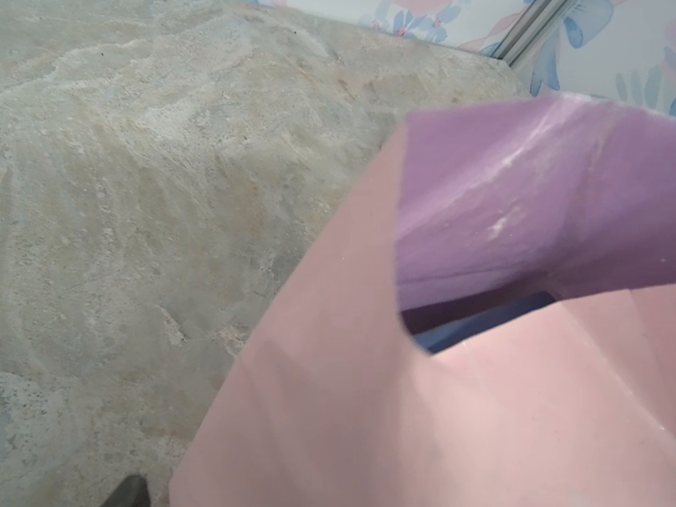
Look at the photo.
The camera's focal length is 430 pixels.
How far back from the lens is point [188, 249]? around 0.258 meters
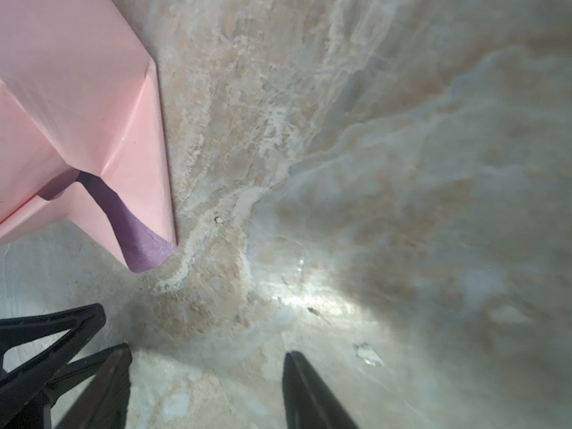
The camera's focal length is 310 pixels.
How far back from the lens is point [4, 196]? around 0.116 meters
